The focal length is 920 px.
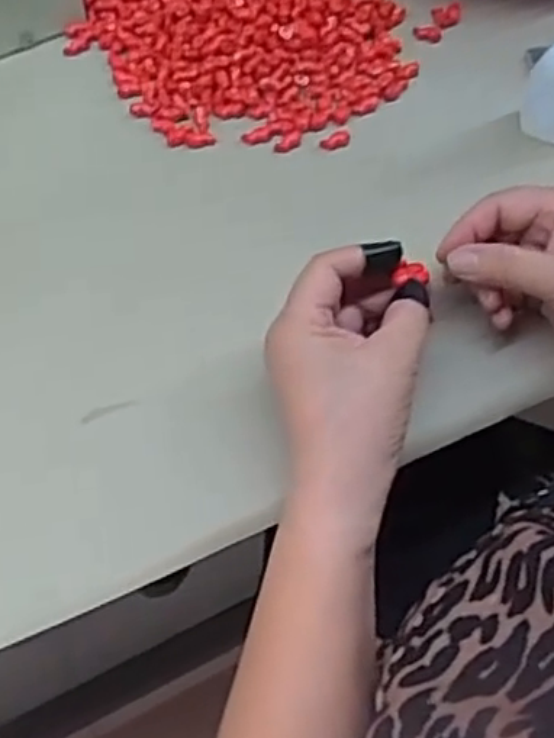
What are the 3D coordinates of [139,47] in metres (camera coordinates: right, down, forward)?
(-0.088, -0.207, 0.574)

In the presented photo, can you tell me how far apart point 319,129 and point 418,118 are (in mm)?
63

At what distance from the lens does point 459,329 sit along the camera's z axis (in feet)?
1.581

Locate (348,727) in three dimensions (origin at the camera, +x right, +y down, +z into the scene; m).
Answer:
(0.027, 0.137, 0.363)

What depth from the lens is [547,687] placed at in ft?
0.831

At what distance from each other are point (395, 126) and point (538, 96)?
86 millimetres

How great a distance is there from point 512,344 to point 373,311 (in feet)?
0.267

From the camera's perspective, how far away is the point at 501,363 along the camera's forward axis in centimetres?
47.5

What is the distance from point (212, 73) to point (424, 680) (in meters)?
0.387

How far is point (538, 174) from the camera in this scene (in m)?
0.543

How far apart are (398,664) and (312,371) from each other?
12.7 cm

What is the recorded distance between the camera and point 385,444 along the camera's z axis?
399 mm

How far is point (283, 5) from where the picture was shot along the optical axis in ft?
1.882

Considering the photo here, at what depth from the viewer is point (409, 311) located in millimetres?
414

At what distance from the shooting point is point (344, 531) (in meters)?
0.393

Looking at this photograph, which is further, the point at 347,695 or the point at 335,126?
the point at 335,126

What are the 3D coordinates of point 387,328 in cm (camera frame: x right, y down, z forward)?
(5.0, -1.9, 41.0)

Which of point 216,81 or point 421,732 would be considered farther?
point 216,81

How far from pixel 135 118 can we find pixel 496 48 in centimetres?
24.0

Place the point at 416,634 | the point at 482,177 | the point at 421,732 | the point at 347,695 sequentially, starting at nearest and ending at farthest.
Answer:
1. the point at 421,732
2. the point at 416,634
3. the point at 347,695
4. the point at 482,177

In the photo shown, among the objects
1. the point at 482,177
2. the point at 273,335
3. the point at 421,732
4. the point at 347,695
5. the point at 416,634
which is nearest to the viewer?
the point at 421,732

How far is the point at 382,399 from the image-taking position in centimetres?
40.0

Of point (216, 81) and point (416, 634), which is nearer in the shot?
point (416, 634)
